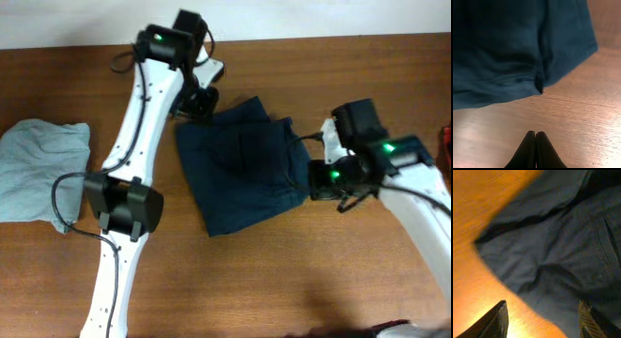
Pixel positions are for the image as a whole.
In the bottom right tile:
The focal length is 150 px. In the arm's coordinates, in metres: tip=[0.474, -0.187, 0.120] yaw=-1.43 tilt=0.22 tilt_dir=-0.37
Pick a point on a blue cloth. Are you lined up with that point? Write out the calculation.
Blue cloth: at (590, 250)
Spot straight below the gripper: (534, 255)
Gap right in the picture ≈ 0.084 m
Gap up in the picture ≈ 0.005 m
Picture right, in the arm's axes = (cos(yaw), sin(yaw)) = (cos(-1.43), sin(-1.43)) = (0.140, -0.990)
Picture up, in the arm's axes = (-sin(yaw), cos(yaw)) = (0.990, 0.140)
Move = gap right × picture right + gap up × picture up = 0.084 × (0.140, -0.990) + 0.005 × (0.990, 0.140) = (0.017, -0.082) m
Target = tip + move = (0.474, -0.187) + (0.017, -0.082) = (0.491, -0.269) m
Distance to move = √(0.017² + (-0.082)²) = 0.084 m
Lined up (within 0.02 m)? 0.084 ≥ 0.02, so no
